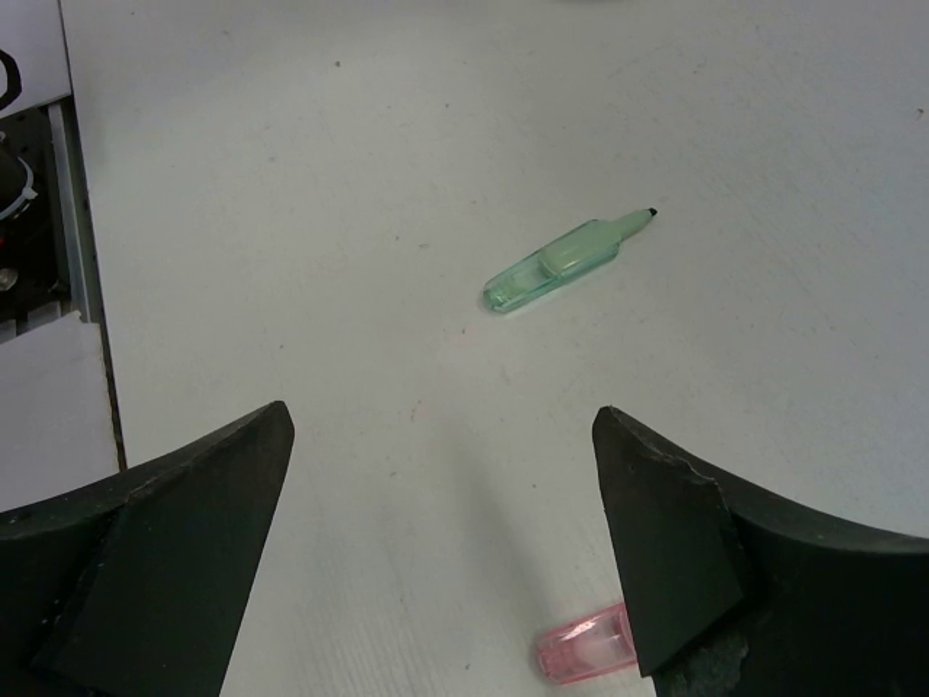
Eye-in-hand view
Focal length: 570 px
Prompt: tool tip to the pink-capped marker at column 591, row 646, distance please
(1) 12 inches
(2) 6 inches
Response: (2) 6 inches

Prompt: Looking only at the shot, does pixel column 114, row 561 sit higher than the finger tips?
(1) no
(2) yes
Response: (1) no

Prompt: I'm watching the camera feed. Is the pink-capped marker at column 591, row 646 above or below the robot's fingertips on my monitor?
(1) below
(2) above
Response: (1) below

